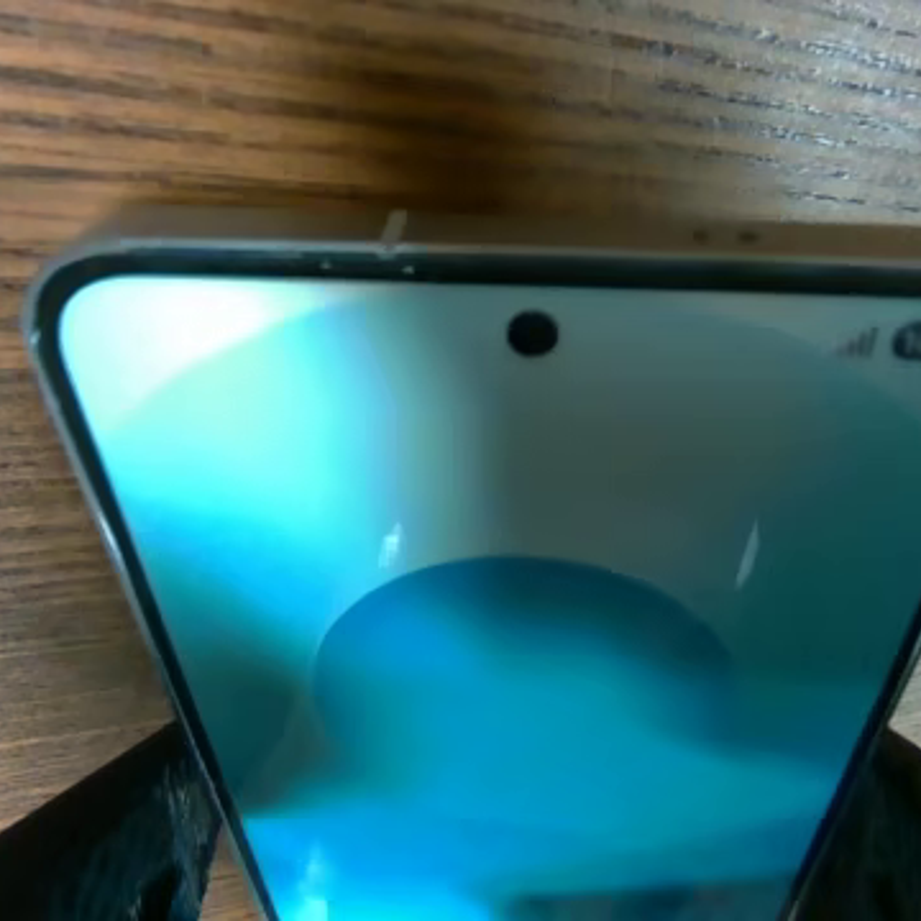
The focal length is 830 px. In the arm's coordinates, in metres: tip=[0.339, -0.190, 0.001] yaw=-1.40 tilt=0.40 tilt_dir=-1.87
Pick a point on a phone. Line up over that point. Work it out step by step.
Phone: pixel (538, 477)
Where the gripper would land: (522, 756)
Error right in the picture ~ -0.002 m
Error up in the picture ~ 0.048 m
Picture right, in the arm's axes = (cos(yaw), sin(yaw)) = (cos(-1.40), sin(-1.40)) = (0.170, -0.985)
Picture up, in the arm's axes = (-sin(yaw), cos(yaw)) = (0.985, 0.170)
Move = error right * picture right + error up * picture up = -0.002 * (0.170, -0.985) + 0.048 * (0.985, 0.170) = (0.047, 0.010) m
Goal = tip + move = (0.339, -0.190) + (0.047, 0.010) = (0.386, -0.180) m
Distance to move = sqrt(0.047**2 + 0.010**2) = 0.048 m
Lined up before moving (within 0.02 m)? 0.048 >= 0.02, so no
